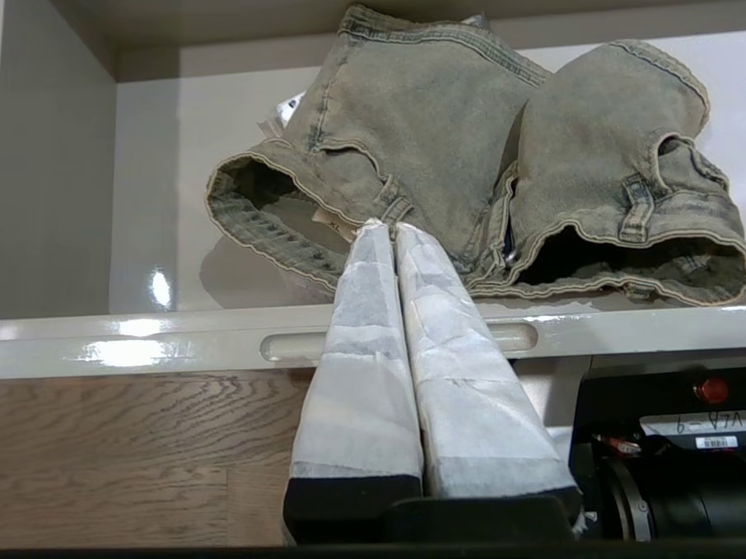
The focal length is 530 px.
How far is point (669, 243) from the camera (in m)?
0.263
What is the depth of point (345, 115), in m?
0.389
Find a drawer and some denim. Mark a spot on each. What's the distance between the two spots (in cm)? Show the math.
Drawer: at (142, 59), depth ≈ 47.4 cm
Denim: at (542, 166), depth ≈ 34.3 cm
Difference across the image ≈ 33.2 cm
Depth difference = 47.4 − 34.3 = 13.1 cm
Straight-line distance = √(difference across the image² + depth difference²) = √(33.2² + 13.1²) = 35.7 cm
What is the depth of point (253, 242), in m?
0.305
